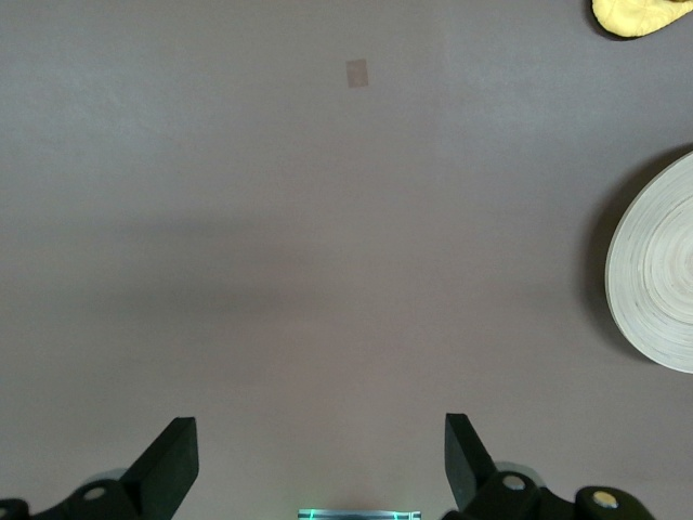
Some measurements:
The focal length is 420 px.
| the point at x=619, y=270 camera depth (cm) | 51.0 |
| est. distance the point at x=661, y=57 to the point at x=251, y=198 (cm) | 50.8 |
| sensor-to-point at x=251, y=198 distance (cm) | 53.3 |
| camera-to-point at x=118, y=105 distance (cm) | 50.8 |
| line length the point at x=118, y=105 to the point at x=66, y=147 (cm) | 8.9 |
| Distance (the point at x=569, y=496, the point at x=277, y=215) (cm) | 61.3 |
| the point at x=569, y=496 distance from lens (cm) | 64.3 |
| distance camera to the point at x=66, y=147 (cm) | 52.3 |
